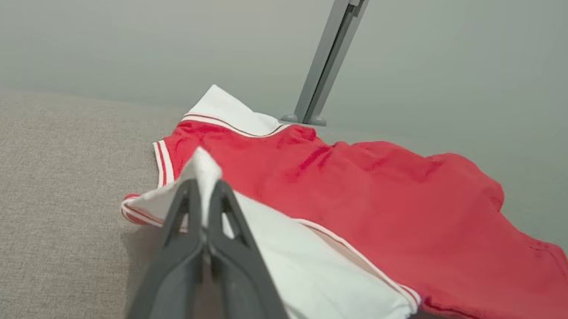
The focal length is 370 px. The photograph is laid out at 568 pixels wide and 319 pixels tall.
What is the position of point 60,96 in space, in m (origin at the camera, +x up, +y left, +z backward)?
(0.085, 0.294, -0.446)

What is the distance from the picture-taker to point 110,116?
16.90 inches

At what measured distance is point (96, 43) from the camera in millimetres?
666

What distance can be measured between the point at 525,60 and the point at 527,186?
18.16 inches

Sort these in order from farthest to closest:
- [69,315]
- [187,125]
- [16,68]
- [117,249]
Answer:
[16,68], [187,125], [117,249], [69,315]

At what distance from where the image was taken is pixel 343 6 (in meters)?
0.747

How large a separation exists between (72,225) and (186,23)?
1.716 feet

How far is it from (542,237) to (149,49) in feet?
2.228

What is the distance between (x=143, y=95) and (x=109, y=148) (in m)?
0.417

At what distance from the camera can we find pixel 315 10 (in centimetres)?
73.6

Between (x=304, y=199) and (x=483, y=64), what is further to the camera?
(x=483, y=64)

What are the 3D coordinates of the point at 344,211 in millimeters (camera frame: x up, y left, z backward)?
(-52, -59, -382)

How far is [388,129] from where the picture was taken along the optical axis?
3.142 ft

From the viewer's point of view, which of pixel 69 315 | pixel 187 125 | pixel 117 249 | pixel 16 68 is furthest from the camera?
pixel 16 68

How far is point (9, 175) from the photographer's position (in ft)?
0.964

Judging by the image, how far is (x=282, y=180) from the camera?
0.395 meters

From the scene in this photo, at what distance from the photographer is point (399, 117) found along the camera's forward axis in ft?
3.100

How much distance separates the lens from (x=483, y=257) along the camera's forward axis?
38.7cm

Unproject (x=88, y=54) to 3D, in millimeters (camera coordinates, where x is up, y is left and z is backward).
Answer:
(211, 383, -674)

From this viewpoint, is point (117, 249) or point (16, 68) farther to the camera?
point (16, 68)

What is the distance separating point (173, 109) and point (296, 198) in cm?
22.8

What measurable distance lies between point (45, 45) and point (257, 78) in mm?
432

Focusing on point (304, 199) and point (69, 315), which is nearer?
point (69, 315)
